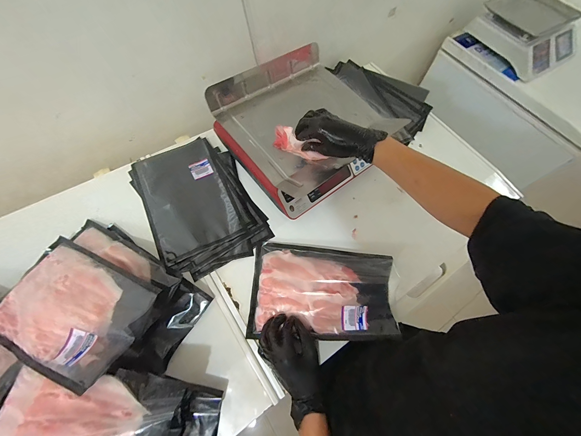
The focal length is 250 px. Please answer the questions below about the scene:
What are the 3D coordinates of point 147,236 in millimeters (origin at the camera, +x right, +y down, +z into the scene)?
(-325, 43, 570)

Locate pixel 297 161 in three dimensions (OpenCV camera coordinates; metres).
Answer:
(0.016, -0.127, 0.560)

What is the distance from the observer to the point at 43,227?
0.55m

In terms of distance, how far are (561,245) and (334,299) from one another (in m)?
0.36

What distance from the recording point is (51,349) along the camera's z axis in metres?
0.41

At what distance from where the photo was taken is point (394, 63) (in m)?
1.09

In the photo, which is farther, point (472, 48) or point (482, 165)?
point (472, 48)

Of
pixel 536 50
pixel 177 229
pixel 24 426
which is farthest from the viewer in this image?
pixel 536 50

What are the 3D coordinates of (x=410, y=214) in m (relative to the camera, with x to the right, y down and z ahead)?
(0.291, -0.009, 0.605)

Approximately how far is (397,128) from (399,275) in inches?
14.71

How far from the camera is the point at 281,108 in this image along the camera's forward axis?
64.7 cm

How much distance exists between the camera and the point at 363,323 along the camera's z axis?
50.2 centimetres

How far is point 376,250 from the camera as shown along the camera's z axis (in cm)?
61.4

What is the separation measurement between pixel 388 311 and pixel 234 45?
0.70m

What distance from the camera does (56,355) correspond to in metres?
0.40

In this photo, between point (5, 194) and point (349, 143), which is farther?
point (5, 194)

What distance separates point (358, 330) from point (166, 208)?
51.1 centimetres

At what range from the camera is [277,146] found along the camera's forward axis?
572mm

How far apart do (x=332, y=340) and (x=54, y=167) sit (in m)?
0.81

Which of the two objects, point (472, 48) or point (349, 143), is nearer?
point (349, 143)

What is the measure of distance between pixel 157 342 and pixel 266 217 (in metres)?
0.33

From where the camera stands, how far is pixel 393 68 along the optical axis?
1103mm

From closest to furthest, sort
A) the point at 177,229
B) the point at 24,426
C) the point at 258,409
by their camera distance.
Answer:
the point at 24,426 < the point at 258,409 < the point at 177,229
